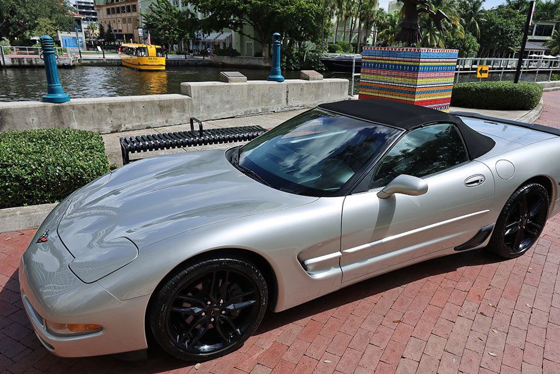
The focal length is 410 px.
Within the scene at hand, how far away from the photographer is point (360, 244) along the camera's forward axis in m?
2.81

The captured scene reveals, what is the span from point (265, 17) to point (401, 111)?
47.7 m

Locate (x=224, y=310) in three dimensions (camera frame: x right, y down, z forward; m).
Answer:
(-0.34, 0.74, 2.49)

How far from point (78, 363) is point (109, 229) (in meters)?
0.84

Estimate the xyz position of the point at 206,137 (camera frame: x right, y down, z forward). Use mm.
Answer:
(-1048, -704, 5900)

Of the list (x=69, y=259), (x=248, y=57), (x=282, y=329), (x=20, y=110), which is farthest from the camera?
(x=248, y=57)

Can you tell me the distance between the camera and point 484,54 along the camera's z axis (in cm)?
6882

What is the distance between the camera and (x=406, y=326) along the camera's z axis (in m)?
2.91

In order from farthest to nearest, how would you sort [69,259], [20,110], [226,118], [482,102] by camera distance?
[482,102]
[226,118]
[20,110]
[69,259]

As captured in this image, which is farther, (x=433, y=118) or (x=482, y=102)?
(x=482, y=102)

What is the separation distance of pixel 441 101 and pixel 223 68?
47.2 metres

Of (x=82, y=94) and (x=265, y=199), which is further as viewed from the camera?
(x=82, y=94)

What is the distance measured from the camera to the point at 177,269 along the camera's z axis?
2279 mm

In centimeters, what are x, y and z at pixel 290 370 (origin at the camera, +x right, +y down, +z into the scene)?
(7, 112, 250)

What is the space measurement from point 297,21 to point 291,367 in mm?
48546

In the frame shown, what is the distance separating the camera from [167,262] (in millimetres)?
2216

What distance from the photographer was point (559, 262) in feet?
12.5

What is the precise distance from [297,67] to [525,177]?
4836cm

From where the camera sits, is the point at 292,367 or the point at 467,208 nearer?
the point at 292,367

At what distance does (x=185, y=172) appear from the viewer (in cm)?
326

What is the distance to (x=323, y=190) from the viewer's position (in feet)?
9.21

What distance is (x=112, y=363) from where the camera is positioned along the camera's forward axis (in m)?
2.53

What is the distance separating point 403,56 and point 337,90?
7.65 feet
